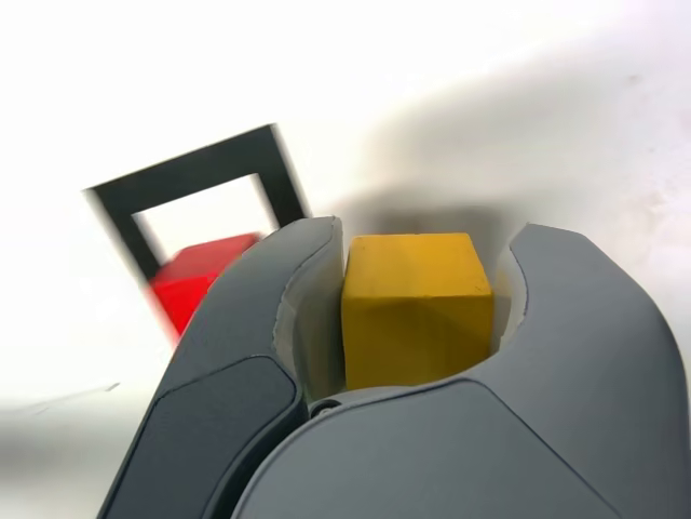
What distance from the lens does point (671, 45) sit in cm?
17.1

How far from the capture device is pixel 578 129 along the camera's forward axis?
7.32 inches

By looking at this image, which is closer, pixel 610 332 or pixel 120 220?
pixel 610 332

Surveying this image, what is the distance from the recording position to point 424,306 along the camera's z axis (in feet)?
0.35

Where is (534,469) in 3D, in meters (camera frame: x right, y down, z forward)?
(0.023, 0.025, 0.051)

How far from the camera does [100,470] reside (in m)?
0.29

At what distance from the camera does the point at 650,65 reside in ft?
0.57

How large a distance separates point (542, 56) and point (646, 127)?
0.192 ft

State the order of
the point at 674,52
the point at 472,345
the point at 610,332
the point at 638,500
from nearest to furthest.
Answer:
the point at 638,500 < the point at 610,332 < the point at 472,345 < the point at 674,52

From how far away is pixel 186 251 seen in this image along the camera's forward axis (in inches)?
8.23

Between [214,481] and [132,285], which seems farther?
[132,285]

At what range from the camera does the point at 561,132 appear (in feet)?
0.61

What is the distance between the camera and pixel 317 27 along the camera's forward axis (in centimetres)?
17.0

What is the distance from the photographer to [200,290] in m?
0.18

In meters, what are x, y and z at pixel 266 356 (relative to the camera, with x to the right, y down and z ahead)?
(-0.014, 0.017, 0.075)

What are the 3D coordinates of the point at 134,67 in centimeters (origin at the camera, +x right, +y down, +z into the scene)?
(-8.9, -8.2, 17.8)

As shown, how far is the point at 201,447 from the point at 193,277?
0.405 ft

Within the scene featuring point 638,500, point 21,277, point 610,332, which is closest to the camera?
point 638,500

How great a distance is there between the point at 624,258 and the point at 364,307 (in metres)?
0.17

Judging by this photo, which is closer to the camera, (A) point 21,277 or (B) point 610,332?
(B) point 610,332

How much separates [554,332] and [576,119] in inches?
6.02

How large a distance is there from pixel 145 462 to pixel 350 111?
0.521 ft

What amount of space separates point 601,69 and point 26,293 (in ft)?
0.99
